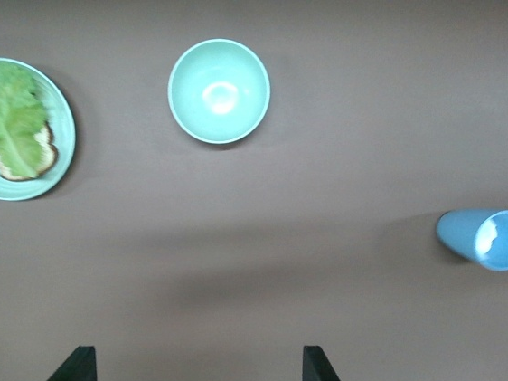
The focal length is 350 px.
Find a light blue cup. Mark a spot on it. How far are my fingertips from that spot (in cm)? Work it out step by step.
Where the fingertips would meet: at (200, 353), depth ≈ 16.4 cm
Light blue cup: at (474, 233), depth ≈ 45.1 cm
Forward = object depth - fingertip depth = 45.1 - 16.4 = 28.7 cm
Right of the fingertips ≈ 33.7 cm
Down from the fingertips ≈ -4.7 cm
Total distance = sqrt(forward^2 + right^2 + down^2) = sqrt(28.7^2 + 33.7^2 + (-4.7)^2) = 44.5 cm
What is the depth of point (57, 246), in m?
0.551
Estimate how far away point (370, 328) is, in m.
0.575
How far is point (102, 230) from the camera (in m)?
0.547
